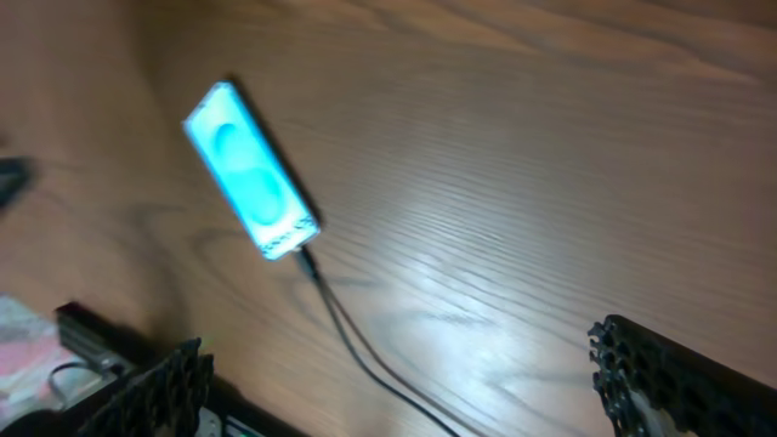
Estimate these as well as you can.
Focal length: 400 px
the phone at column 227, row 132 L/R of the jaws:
left
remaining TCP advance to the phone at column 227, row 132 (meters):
0.250
